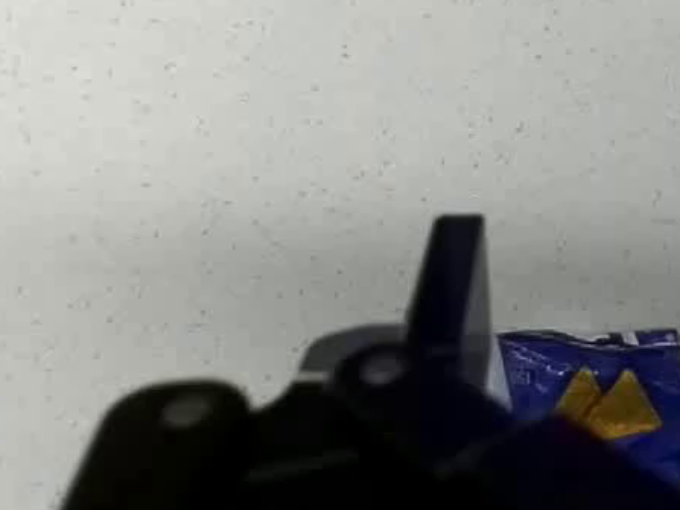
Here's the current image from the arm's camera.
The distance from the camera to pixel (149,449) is 4.3 in.
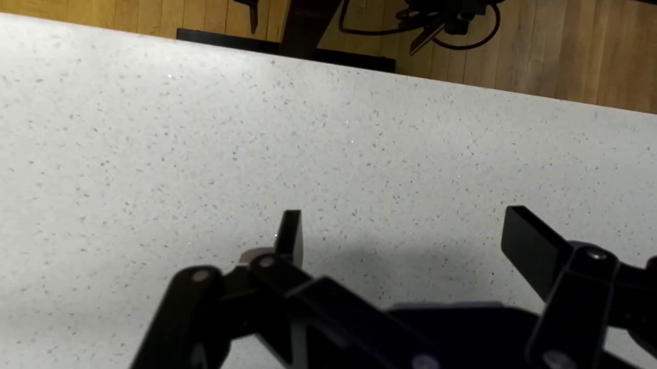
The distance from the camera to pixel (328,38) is 42.7 in.
